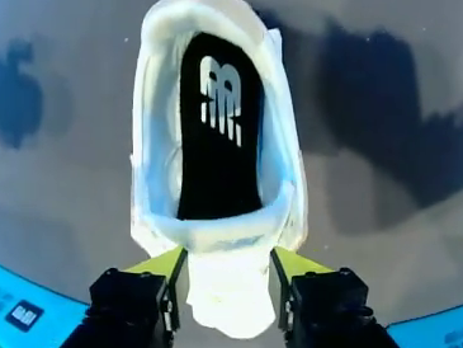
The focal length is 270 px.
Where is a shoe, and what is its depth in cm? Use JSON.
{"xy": [216, 159], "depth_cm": 19.0}
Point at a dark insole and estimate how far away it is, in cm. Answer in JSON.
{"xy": [220, 85], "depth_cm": 17.4}
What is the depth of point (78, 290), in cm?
29.9
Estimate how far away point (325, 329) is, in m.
0.060
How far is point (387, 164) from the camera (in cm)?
21.4
